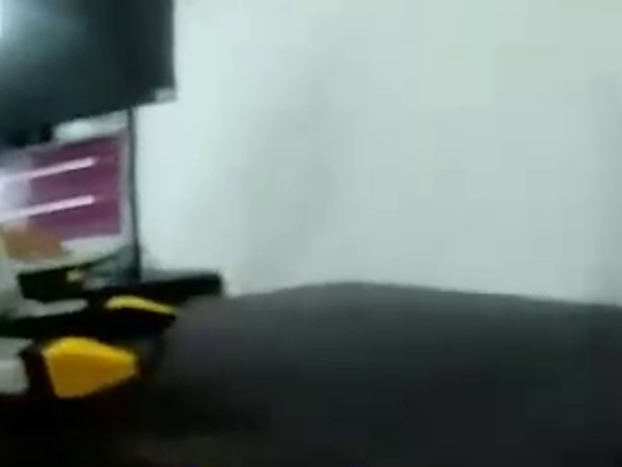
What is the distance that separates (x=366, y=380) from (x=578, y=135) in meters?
0.484

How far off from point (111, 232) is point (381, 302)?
505 mm

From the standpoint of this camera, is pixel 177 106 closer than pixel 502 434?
No

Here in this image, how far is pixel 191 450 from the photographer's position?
0.190 meters

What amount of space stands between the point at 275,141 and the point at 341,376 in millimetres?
927

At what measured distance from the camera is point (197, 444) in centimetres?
19.7

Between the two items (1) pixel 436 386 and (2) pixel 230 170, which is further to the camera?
(2) pixel 230 170

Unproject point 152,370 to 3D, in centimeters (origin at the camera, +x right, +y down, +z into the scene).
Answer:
(-14.2, 12.1, 33.5)

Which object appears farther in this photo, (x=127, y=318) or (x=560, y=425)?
(x=127, y=318)

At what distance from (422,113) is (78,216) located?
68.5cm

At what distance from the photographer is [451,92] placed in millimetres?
675

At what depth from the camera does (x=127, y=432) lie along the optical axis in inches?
8.21

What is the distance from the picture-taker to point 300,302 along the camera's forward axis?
2.212ft

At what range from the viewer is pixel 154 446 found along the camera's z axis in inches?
7.63

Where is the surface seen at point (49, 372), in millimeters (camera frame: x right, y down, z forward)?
(-138, 69, 176)

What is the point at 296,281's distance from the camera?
3.653 feet

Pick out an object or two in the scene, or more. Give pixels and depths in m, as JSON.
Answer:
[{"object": "plain white wall", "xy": [531, 61], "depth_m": 0.541}]

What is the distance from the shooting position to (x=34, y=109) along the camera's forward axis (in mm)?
674
